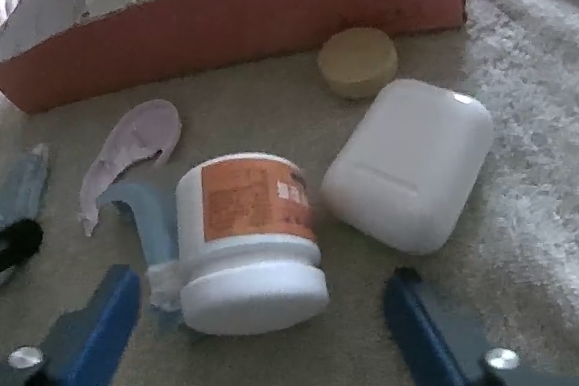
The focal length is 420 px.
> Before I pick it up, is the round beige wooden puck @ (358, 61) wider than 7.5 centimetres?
no
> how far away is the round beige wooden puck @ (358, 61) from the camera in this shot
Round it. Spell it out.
sixteen centimetres
